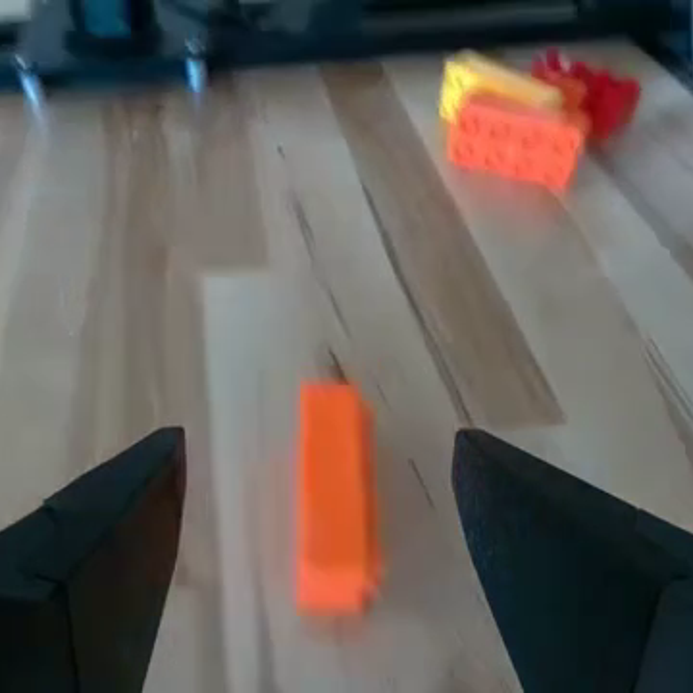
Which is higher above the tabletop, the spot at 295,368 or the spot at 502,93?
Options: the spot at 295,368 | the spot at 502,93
the spot at 502,93
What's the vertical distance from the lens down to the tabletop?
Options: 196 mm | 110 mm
196 mm
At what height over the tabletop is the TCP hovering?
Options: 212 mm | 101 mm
101 mm
